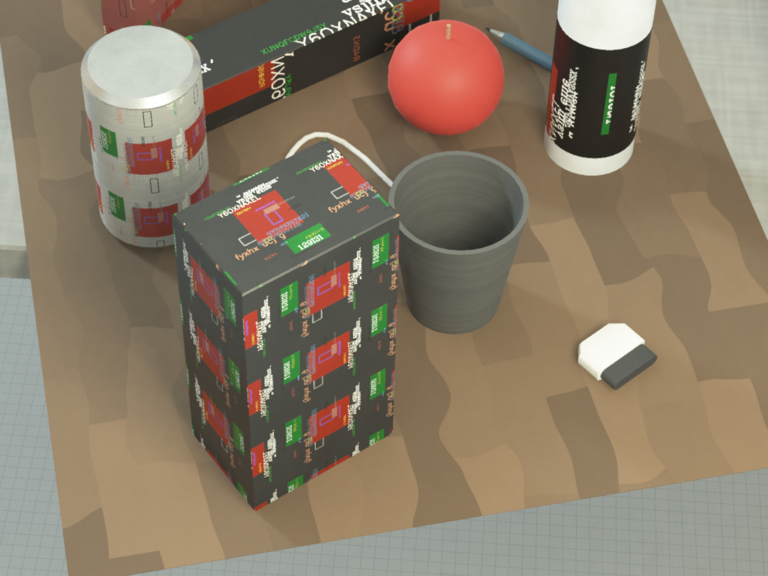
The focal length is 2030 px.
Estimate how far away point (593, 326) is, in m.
1.159
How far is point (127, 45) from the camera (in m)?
1.126
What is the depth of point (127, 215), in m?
1.168
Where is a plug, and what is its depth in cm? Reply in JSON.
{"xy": [615, 355], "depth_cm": 113.2}
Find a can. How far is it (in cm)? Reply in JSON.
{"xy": [145, 130], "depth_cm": 111.3}
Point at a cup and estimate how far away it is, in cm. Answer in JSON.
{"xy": [457, 220], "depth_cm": 116.2}
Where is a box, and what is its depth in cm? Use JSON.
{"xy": [289, 320], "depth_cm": 97.4}
